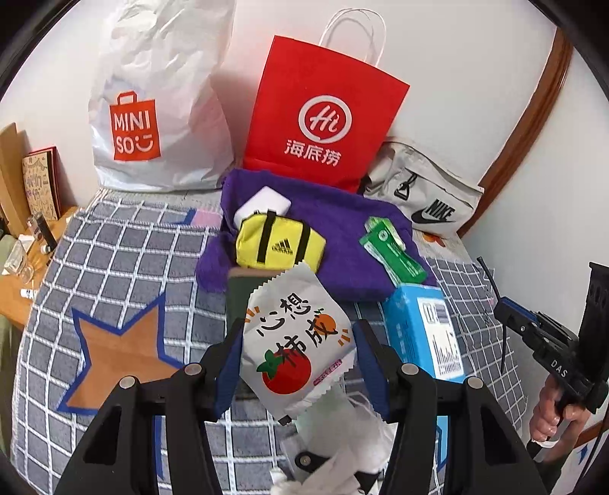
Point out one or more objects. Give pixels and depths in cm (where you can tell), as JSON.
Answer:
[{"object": "white Miniso plastic bag", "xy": [160, 99], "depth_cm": 18.6}, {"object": "purple fluffy cloth", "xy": [335, 244], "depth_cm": 37.3}, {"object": "wooden side table", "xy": [15, 289]}, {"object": "green tissue pack", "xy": [392, 248], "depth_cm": 36.9}, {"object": "white snack packet", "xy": [293, 362], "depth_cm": 9.9}, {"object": "blue box", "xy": [423, 331], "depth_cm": 25.0}]

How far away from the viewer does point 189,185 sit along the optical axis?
0.323m

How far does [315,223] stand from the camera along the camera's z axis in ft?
1.278

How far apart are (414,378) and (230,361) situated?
0.070 metres

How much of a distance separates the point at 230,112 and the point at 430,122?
1.503ft

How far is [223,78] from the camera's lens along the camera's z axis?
0.319m

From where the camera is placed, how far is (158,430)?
5.82 inches

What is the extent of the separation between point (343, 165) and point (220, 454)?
17.80 inches

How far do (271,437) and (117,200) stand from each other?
39.2cm

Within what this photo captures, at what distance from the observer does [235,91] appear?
34.2cm

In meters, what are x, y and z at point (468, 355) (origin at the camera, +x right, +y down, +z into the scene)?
(0.293, 0.159, 0.307)

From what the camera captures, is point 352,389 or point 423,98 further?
point 423,98

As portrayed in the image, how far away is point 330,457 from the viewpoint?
165 millimetres

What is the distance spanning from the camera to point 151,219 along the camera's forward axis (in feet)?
0.945

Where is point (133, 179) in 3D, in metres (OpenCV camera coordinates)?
(-0.262, -0.133, 0.280)

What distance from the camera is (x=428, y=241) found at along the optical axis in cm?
50.2

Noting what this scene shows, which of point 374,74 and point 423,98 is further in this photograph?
point 423,98

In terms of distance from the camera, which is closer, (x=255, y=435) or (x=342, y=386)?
(x=255, y=435)
